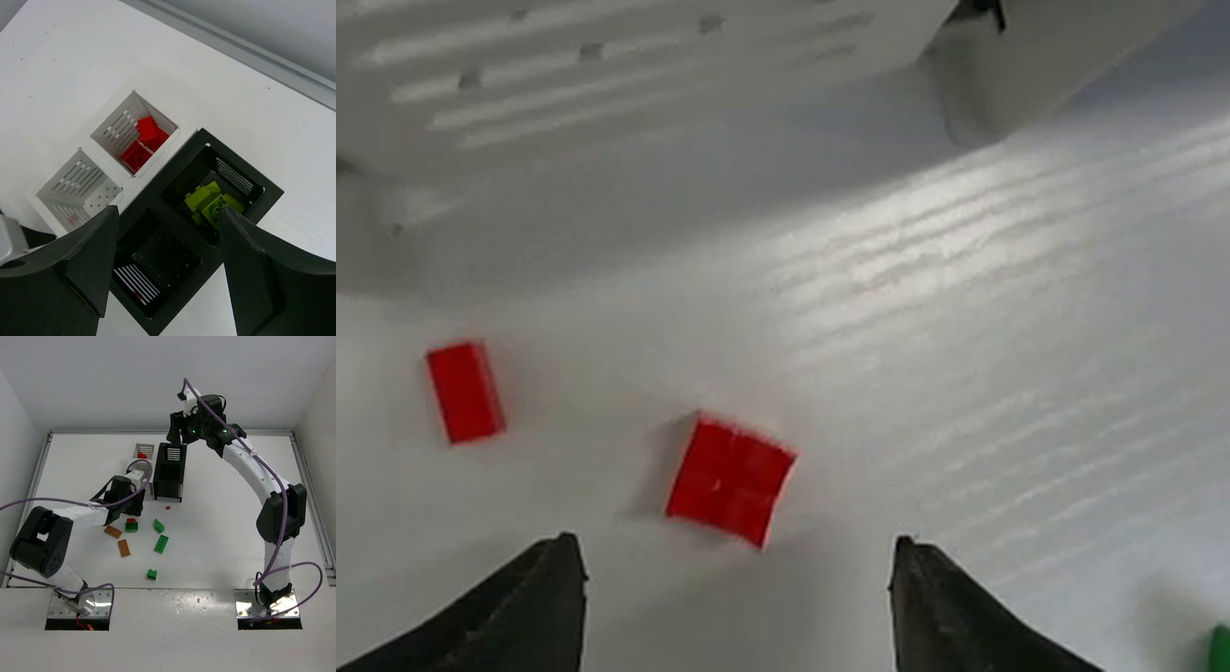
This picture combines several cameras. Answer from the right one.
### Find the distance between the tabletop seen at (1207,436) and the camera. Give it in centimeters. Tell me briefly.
The distance from the camera to the tabletop seen at (1207,436) is 18.5 cm.

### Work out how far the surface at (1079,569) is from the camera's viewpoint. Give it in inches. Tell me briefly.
Seen from the camera, the surface at (1079,569) lies at a depth of 7.2 in.

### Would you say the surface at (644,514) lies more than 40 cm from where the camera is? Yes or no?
No

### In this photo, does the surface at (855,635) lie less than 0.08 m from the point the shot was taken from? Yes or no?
No

